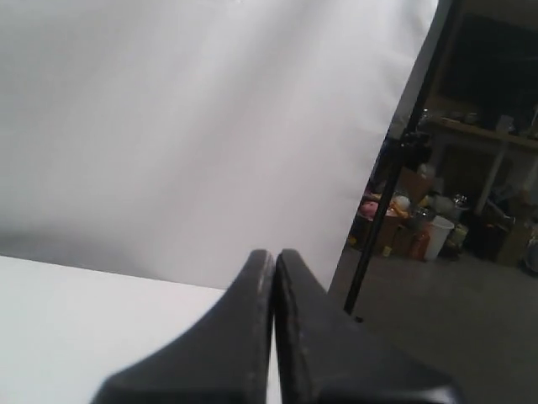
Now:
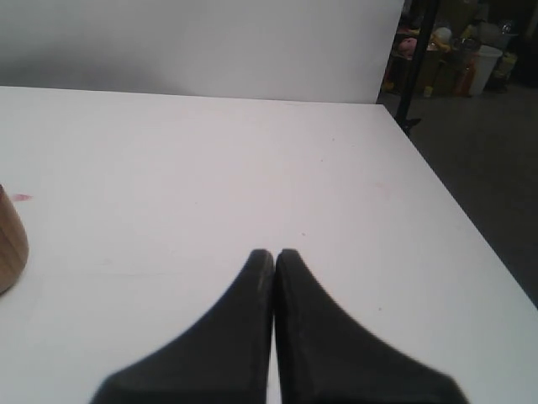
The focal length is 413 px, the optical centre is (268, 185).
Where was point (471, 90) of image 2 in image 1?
[426, 255]
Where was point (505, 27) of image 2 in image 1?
[458, 201]
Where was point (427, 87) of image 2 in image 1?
[386, 247]
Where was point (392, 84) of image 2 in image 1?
[354, 240]
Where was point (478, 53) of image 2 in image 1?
[432, 223]
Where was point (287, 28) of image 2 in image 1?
[252, 237]
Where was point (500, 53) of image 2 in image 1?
[452, 226]
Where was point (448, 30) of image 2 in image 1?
[406, 199]
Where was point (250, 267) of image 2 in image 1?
on the gripper
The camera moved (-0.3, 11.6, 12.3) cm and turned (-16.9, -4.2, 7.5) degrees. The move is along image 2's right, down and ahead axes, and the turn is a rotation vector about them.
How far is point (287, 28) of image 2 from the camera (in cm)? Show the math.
In image 1: (252, 237)
Lens distortion: small
With the camera's turn undone = (252, 237) rotated by (16.9, 4.2, -7.5) degrees = (281, 114)
Parallax in y = 114 - 28 = 86 px
Pixels from centre = 114 - 185 = -71 px
Depth = (focal length * move down - pixels from centre * move ahead) / parallax = (413 * 11.6 - (-71) * 12.3) / 86 = (4790.8 - (-873.3)) / 86 = 5664.1 / 86 = 65.9 cm
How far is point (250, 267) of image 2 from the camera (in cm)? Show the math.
In image 1: it moves with the camera, so can't triangulate
Estimated depth ≈ 11.2 cm
